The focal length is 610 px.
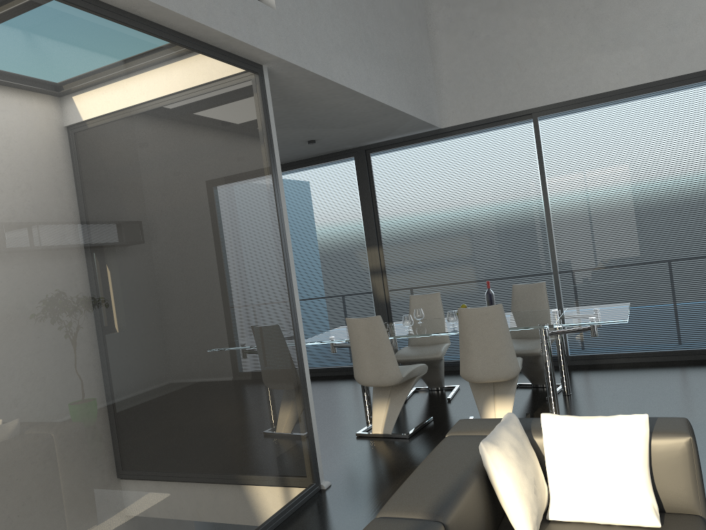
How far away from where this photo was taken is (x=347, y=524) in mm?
3314

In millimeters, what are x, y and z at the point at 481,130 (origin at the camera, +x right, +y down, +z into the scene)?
(1391, -1451, 6615)

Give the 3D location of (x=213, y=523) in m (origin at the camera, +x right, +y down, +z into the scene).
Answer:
(-0.67, 1.25, 2.95)

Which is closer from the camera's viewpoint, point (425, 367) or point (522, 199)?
point (425, 367)

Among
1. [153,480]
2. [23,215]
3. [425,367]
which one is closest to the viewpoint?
[23,215]

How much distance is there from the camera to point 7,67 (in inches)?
88.5

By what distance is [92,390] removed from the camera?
7.93 ft

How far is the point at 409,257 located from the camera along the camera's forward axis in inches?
278

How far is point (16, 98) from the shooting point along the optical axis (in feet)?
7.44

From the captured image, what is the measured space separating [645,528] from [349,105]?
13.0 ft

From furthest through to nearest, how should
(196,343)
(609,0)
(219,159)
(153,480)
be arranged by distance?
(609,0)
(219,159)
(196,343)
(153,480)

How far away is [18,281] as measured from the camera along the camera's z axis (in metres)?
2.19

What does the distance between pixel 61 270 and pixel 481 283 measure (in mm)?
5044

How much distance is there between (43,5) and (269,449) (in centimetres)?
242

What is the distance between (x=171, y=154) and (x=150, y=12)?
662 mm

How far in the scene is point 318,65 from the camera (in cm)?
420

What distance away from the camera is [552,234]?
6353mm

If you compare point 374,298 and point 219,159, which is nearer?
point 219,159

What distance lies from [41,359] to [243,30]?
2101mm

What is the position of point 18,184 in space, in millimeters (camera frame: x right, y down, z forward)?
(-1221, -294, 2235)

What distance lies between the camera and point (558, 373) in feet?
20.0

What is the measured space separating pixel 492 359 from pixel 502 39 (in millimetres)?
3712

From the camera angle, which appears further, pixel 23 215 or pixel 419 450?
pixel 419 450
